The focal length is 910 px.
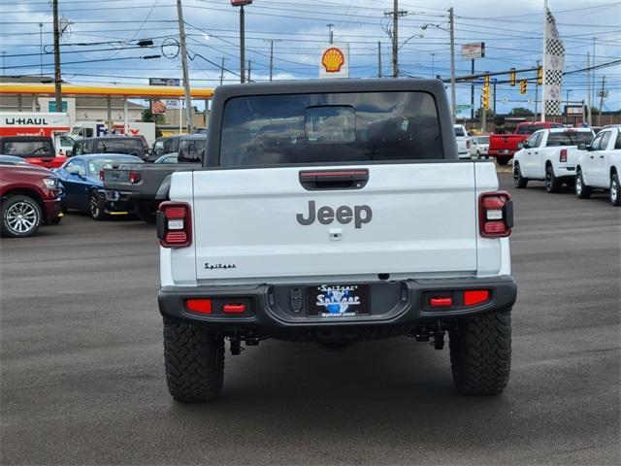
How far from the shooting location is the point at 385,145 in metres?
6.32

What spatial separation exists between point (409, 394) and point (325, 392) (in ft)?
1.87

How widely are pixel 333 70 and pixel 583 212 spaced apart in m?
41.3

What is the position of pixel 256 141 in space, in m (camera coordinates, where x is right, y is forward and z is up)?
(-0.38, 6.33, 0.64)

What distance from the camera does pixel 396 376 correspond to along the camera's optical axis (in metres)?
6.52

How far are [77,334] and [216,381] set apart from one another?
9.18 ft

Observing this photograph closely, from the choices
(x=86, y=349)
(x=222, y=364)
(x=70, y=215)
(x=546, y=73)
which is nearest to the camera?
(x=222, y=364)

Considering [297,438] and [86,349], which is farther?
[86,349]

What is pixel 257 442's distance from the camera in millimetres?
5086

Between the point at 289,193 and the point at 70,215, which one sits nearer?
the point at 289,193

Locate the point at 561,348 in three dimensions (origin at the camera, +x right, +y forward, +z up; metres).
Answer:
(2.03, 7.34, -0.93)

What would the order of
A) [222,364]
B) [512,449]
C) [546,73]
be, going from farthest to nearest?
1. [546,73]
2. [222,364]
3. [512,449]

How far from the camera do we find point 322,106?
6.39 m

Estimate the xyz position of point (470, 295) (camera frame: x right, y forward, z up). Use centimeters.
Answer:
(91, 516, -36)

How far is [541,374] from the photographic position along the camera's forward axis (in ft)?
21.3

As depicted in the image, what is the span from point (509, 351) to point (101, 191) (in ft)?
49.8

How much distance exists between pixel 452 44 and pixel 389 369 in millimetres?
61019

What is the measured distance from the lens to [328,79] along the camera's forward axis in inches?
252

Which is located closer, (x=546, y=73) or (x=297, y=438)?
(x=297, y=438)

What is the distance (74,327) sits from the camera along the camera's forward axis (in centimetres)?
852

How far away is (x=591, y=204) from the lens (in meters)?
22.3

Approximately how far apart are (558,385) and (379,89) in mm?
2380

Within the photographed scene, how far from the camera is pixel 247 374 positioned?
6699 mm
